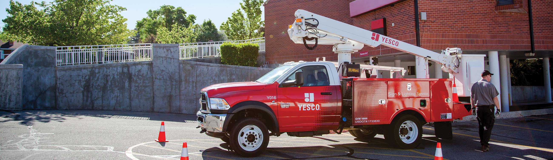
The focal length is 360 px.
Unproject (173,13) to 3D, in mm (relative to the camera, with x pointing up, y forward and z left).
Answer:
(13265, 71750, 20632)

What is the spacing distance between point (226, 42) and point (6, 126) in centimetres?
1045

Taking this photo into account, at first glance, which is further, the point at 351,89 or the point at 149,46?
the point at 149,46

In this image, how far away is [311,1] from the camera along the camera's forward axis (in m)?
19.1

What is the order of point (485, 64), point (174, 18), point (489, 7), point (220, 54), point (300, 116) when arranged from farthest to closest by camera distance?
point (174, 18), point (485, 64), point (220, 54), point (489, 7), point (300, 116)

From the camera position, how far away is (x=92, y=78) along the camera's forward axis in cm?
1608

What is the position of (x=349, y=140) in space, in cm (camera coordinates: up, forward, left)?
(-159, 942, -191)

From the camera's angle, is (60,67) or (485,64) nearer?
(60,67)

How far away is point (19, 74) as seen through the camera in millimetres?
14141

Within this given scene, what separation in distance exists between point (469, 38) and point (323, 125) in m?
10.3

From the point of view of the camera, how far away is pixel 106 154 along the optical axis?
272 inches

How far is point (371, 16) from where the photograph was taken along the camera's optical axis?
54.4ft

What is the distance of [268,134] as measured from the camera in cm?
720

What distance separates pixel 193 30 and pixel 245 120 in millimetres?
48511

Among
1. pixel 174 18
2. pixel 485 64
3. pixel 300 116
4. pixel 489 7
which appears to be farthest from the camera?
pixel 174 18

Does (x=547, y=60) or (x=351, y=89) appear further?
(x=547, y=60)

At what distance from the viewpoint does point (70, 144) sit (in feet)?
25.6

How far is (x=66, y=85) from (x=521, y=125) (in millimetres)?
17970

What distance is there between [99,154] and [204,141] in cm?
260

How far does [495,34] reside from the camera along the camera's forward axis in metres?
15.0

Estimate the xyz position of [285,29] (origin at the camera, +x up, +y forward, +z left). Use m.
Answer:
(2.76, 19.55, -0.52)

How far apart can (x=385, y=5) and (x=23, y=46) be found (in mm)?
15763

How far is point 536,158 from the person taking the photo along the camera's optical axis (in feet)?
23.2
